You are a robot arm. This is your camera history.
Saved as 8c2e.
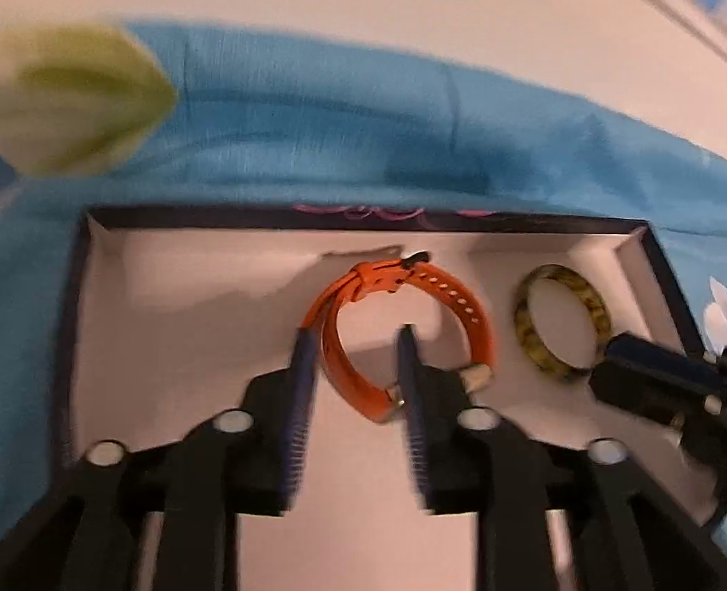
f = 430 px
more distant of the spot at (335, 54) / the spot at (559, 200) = The spot at (559, 200).
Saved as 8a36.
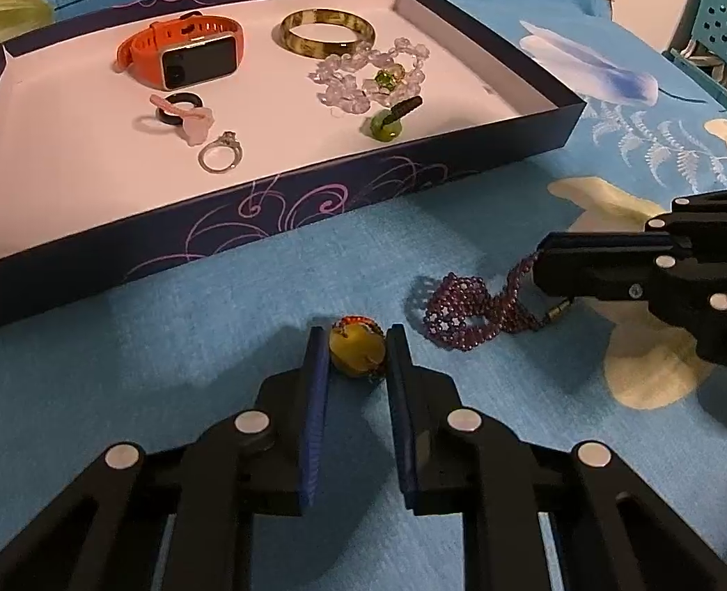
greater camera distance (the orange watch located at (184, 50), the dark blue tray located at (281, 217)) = The orange watch.
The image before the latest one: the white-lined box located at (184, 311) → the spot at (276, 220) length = 5 centimetres.
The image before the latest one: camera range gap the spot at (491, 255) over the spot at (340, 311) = 3 centimetres.
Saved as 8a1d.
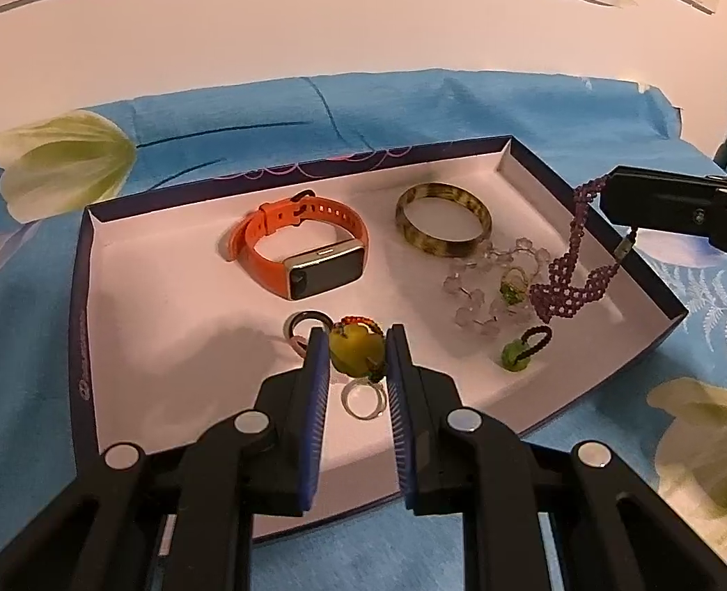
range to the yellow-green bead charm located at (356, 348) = 13 centimetres.
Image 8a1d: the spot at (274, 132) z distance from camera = 29 centimetres.
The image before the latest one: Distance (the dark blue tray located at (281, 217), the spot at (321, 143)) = 6 centimetres.
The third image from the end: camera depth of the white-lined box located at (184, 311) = 15 centimetres.
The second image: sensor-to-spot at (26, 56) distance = 17 centimetres.
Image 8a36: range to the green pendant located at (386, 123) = 18 centimetres.
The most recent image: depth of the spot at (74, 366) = 15 centimetres.
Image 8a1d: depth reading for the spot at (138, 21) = 22 centimetres.
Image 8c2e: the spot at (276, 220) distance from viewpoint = 15 centimetres.
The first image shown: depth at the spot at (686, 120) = 28 centimetres.
